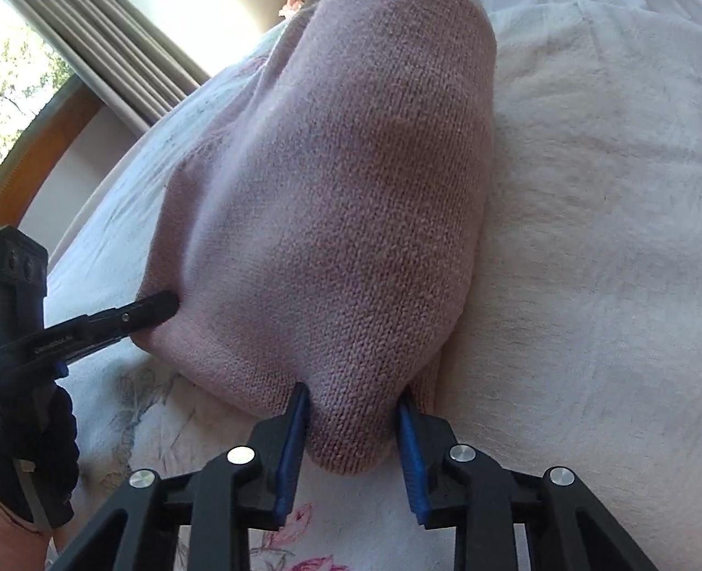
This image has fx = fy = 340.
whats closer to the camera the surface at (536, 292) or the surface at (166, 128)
the surface at (536, 292)

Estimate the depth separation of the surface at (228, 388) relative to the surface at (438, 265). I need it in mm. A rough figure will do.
roughly 38 millimeters

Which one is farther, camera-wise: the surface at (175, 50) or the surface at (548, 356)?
the surface at (175, 50)

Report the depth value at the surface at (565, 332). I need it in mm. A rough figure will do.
roughly 93 millimeters

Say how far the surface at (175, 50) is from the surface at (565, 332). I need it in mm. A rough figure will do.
roughly 1399 millimeters

